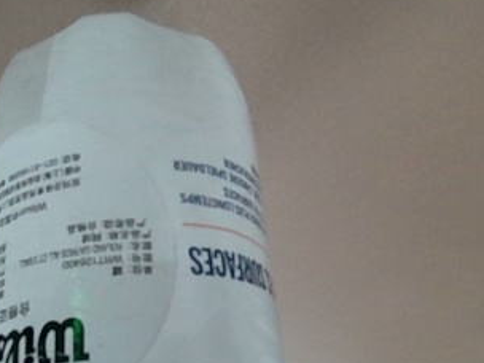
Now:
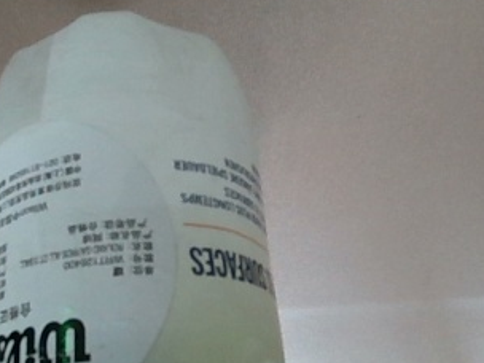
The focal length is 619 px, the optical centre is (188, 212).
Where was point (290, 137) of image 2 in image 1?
hidden
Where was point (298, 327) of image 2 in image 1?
out of view
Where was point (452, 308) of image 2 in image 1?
out of view
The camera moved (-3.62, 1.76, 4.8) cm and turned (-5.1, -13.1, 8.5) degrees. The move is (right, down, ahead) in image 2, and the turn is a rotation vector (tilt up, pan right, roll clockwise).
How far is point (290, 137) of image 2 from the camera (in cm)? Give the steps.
Match in image 1: hidden, so can't triangulate
Depth by eye ≈ 28.7 cm
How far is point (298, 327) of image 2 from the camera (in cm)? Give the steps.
Match in image 1: out of view, so can't triangulate
Depth by eye ≈ 48.0 cm
